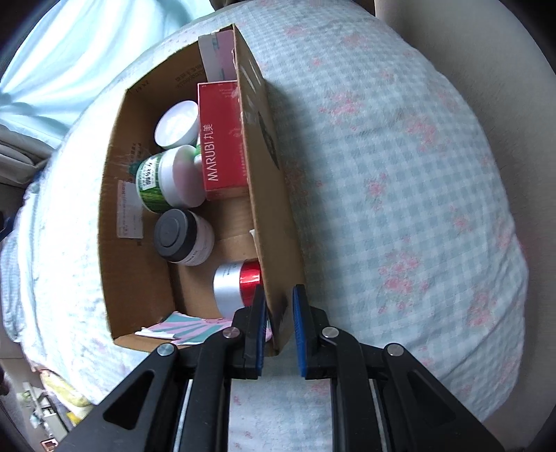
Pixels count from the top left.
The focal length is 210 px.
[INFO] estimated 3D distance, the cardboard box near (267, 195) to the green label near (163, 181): 117 millimeters.
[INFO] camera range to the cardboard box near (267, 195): 140 millimeters.
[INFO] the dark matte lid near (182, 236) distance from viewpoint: 180 millimeters.
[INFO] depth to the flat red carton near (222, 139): 170 millimeters.
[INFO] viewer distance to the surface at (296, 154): 217 millimeters.
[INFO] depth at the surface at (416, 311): 169 millimeters.
